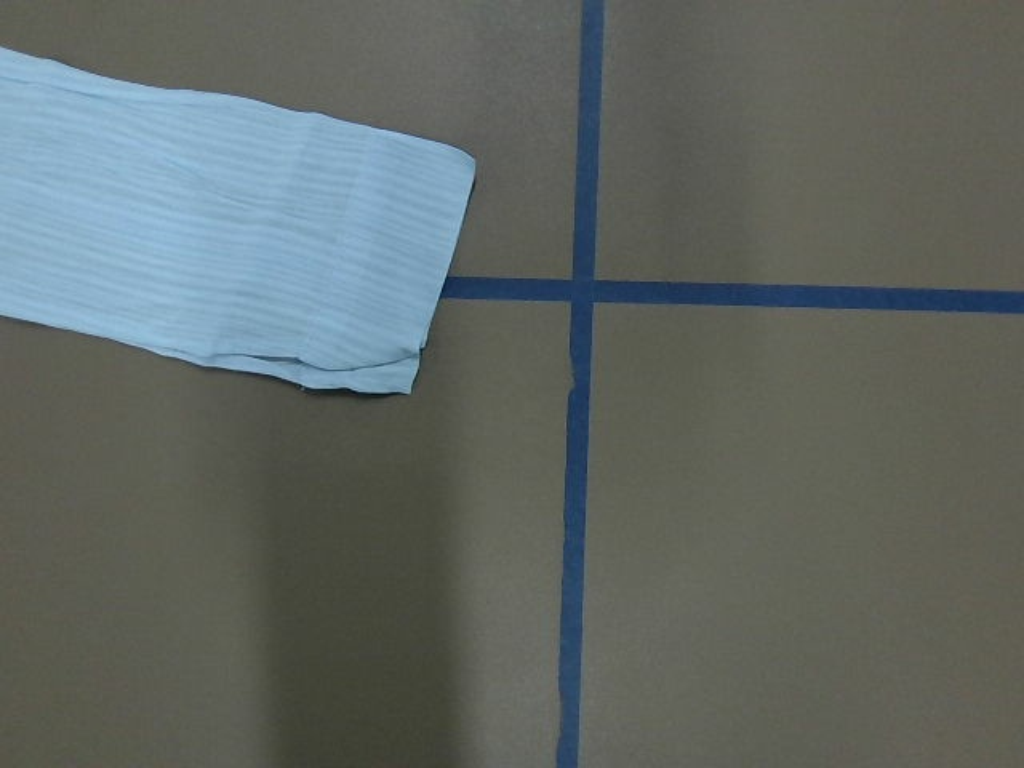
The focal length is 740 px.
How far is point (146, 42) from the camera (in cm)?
33.9
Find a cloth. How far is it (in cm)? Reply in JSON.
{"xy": [200, 228], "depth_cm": 33.7}
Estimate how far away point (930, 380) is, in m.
0.33
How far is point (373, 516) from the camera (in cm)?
33.7
